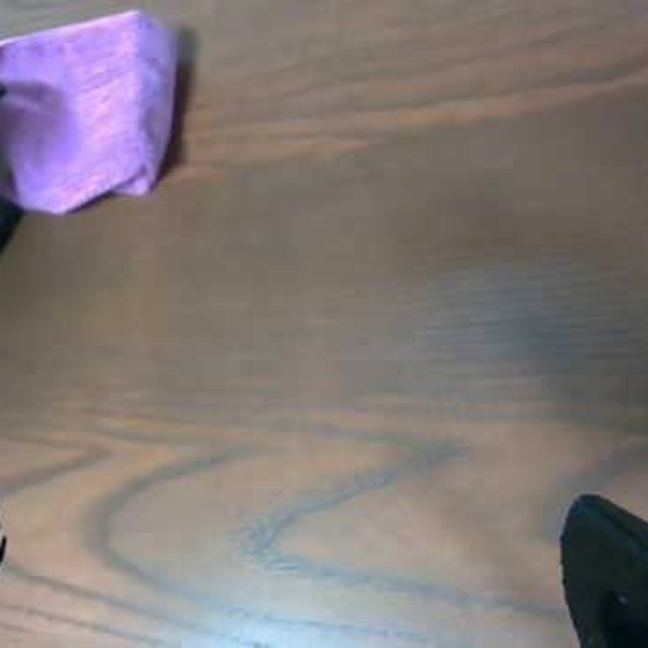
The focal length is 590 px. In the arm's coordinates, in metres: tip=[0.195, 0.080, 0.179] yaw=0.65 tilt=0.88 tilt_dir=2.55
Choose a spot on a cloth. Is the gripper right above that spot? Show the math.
Cloth: at (76, 126)
Going straight down, the gripper lands at: (434, 553)
Gap right in the picture ≈ -0.206 m
Gap up in the picture ≈ 0.265 m
Picture right, in the arm's axes = (cos(yaw), sin(yaw)) = (cos(0.65), sin(0.65)) = (0.796, 0.605)
Picture up, in the arm's axes = (-sin(yaw), cos(yaw)) = (-0.605, 0.796)
Move = gap right · picture right + gap up · picture up = -0.206 · (0.796, 0.605) + 0.265 · (-0.605, 0.796) = (-0.324, 0.086) m
Target = tip + move = (0.195, 0.080) + (-0.324, 0.086) = (-0.129, 0.166) m
Distance to move = √((-0.324)² + 0.086²) = 0.335 m
Lined up (within 0.02 m)? 0.335 ≥ 0.02, so no
